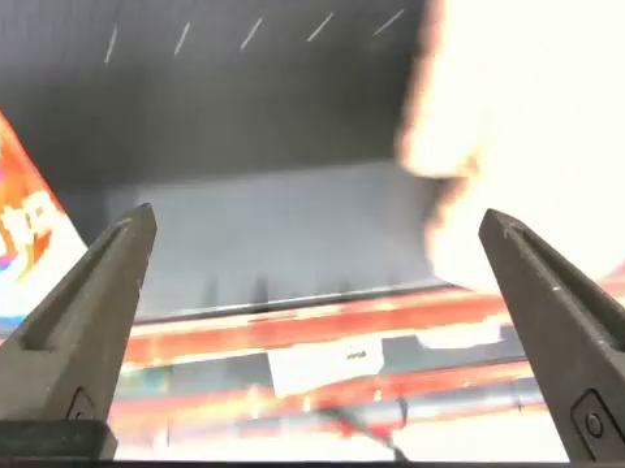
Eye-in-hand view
- Less than 0.2 metres between the lens and the spot at pixel (145, 323)? Answer yes or no.
- no
- distance camera the spot at pixel (70, 124)
Round it.
- 0.46 metres
- The spot at pixel (145, 173) is how far from the spot at pixel (100, 87)? Round it.
- 0.13 metres
- Next, the distance between the spot at pixel (296, 108) and the spot at pixel (266, 33). Round it.
- 0.08 metres
- Can you measure the spot at pixel (70, 124) to the spot at pixel (145, 323)? Round it.
- 0.26 metres
- Quick one: depth of the spot at pixel (100, 87)? Round it.
- 0.47 metres
- Depth estimate for the spot at pixel (145, 173), please. Round it.
- 0.43 metres
